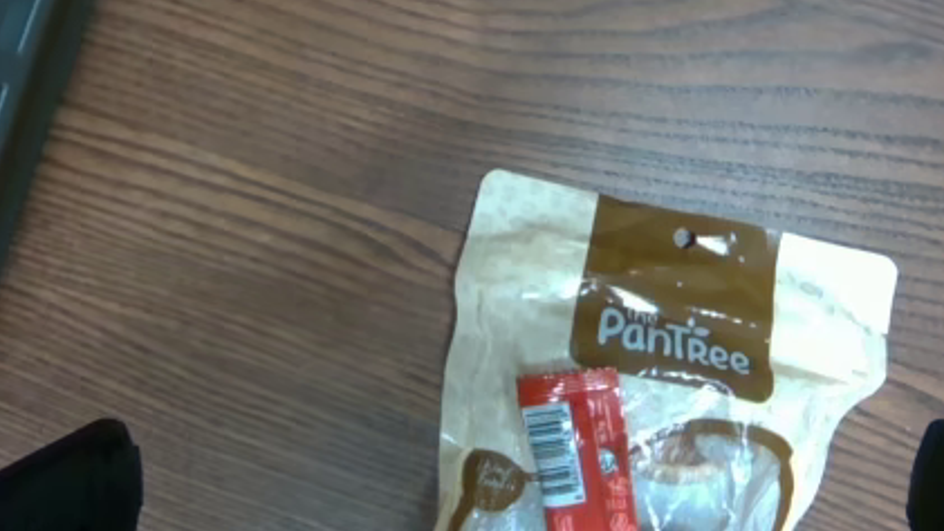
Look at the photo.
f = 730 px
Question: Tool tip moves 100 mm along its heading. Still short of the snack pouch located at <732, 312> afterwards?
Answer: yes

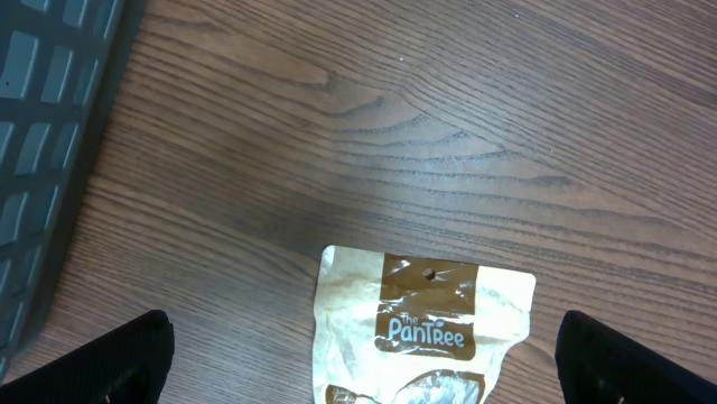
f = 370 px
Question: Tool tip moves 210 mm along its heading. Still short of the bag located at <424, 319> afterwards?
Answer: no

